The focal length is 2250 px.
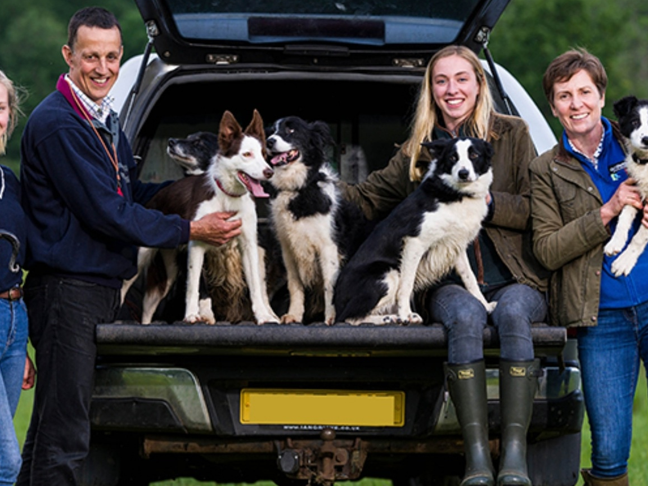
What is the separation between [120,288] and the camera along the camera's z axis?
9026mm

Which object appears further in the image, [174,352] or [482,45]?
[482,45]

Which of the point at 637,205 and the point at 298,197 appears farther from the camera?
the point at 298,197

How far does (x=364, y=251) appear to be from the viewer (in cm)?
1012

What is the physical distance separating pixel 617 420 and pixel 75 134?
2457 millimetres

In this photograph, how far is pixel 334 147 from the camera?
43.6ft

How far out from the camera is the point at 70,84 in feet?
28.9

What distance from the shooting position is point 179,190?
1039 centimetres

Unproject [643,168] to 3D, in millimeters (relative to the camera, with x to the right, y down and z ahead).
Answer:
(1297, -302, 9125)

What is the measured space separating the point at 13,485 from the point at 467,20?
139 inches

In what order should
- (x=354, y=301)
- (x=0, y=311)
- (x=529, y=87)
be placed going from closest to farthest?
(x=0, y=311), (x=354, y=301), (x=529, y=87)

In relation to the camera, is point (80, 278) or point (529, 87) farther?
point (529, 87)

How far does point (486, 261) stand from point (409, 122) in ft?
6.16

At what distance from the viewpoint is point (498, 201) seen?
9.70m

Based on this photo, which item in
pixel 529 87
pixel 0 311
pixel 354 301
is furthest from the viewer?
pixel 529 87

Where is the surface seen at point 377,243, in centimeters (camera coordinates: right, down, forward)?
(24, 0, 999)

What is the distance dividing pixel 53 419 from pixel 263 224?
375cm

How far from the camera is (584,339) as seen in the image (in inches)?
359

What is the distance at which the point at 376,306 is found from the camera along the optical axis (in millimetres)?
9881

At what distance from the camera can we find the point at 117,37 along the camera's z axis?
885 centimetres

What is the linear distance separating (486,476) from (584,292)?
112cm

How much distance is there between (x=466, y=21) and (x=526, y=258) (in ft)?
5.93

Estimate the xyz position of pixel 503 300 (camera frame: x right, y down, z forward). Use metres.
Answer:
(0.71, 0.22, 8.84)
